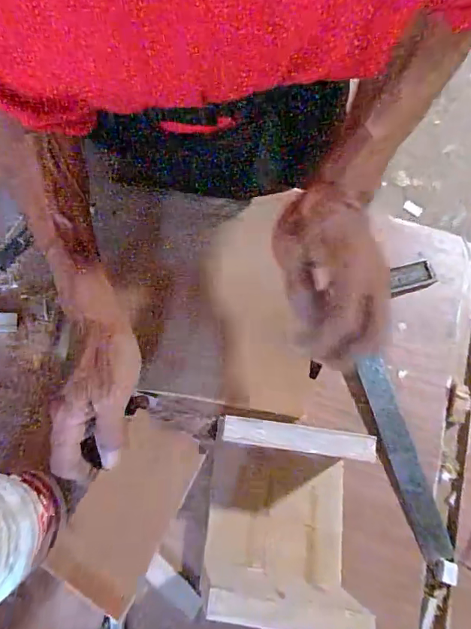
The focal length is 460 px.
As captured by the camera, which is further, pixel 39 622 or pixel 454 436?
pixel 454 436

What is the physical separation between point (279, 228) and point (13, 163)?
1.042ft

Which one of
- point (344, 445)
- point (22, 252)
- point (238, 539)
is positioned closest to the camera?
point (344, 445)

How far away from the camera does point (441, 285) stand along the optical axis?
1.650ft

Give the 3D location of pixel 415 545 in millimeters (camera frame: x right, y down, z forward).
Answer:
(151, 193, 436)

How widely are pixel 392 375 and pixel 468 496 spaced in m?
0.117

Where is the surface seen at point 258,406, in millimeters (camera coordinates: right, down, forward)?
(19, 79, 428)

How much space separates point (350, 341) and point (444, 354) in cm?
22.0

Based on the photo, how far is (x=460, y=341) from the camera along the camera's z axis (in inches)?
19.26

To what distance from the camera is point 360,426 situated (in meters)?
0.453

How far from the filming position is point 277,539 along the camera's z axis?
0.411m

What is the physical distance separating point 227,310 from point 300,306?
0.498 ft

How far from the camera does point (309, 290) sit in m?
0.320

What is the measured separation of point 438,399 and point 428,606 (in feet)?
0.549

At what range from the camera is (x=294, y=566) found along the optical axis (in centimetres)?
40.4

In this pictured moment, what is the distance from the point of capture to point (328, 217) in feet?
1.062

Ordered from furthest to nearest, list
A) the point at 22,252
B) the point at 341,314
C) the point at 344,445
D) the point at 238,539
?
the point at 22,252
the point at 238,539
the point at 344,445
the point at 341,314

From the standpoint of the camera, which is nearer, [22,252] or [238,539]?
[238,539]

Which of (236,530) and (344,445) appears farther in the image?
(236,530)

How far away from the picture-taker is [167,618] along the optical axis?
407 millimetres

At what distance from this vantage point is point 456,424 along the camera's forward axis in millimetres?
468

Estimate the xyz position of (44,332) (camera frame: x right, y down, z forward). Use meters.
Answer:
(-0.186, 0.017, 0.444)

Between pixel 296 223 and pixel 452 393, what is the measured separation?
253 millimetres
